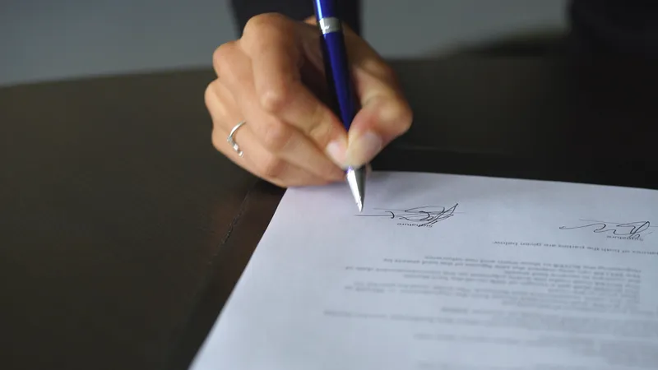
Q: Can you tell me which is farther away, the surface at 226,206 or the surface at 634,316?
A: surface at 226,206
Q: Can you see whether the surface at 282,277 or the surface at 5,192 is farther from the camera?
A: surface at 5,192
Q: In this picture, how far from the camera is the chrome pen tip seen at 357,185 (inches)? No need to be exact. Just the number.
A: 15
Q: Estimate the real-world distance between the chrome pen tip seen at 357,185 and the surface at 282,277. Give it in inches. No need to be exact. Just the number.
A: 2
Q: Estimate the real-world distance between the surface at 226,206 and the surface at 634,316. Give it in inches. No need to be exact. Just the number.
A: 7
